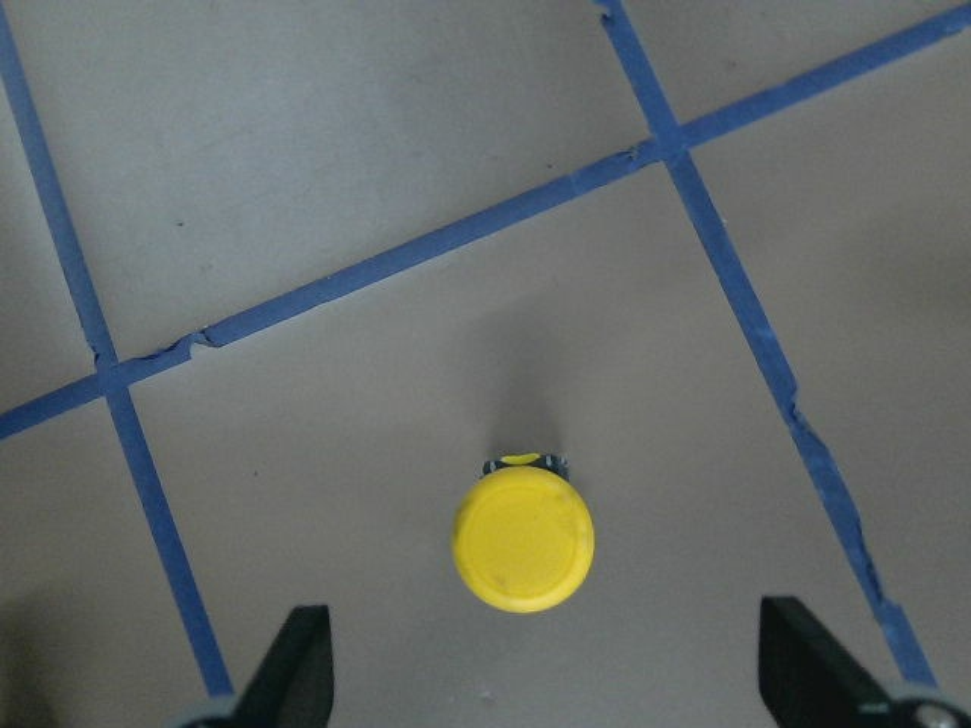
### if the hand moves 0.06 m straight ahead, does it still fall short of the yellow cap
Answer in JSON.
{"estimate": false}

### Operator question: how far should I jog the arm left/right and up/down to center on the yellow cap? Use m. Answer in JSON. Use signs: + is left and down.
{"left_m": 0.003, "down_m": -0.011}

